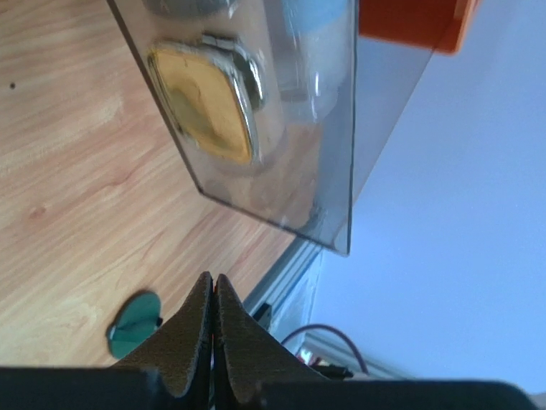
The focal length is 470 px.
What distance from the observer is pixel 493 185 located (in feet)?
2.019

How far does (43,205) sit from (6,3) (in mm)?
92

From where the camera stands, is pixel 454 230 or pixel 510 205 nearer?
pixel 510 205

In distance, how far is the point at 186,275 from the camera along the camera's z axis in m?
0.381

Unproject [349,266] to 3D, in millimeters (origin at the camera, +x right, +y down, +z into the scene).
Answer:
(121, 102, 780)

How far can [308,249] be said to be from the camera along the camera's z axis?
27.68 inches

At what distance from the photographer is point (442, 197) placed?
25.75 inches

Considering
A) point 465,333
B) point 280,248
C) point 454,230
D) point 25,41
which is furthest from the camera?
point 465,333

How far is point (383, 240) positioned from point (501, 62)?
288 mm

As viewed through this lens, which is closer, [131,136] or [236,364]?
[236,364]

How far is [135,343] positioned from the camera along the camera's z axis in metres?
0.326

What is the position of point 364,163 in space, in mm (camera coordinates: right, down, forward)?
(125, -58, 675)

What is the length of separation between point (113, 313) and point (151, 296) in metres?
0.036

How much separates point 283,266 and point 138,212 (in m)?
0.358

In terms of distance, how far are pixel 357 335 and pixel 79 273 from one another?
2.199 feet

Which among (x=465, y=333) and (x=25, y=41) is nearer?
(x=25, y=41)

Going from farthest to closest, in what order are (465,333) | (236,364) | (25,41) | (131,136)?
1. (465,333)
2. (131,136)
3. (25,41)
4. (236,364)

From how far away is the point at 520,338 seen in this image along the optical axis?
704 mm

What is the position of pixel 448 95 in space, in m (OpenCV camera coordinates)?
(0.205, -0.130, 0.585)

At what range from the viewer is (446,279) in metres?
0.712

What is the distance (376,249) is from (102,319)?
0.521m

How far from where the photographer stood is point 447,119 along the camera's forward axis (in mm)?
600

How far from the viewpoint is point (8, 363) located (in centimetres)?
22.7
